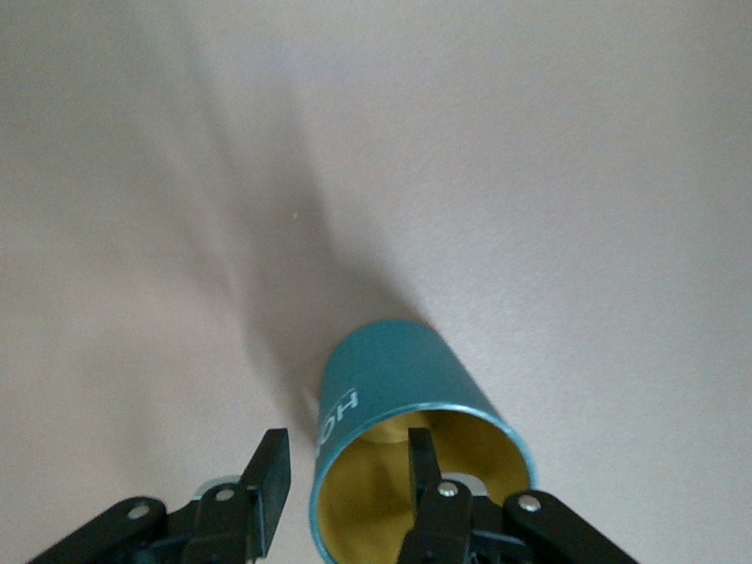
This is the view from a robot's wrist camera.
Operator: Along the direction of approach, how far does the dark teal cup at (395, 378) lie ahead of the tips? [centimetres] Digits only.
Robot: 1.1
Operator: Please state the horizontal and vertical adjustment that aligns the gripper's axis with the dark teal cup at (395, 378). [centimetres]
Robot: right 1.7, then up 2.3
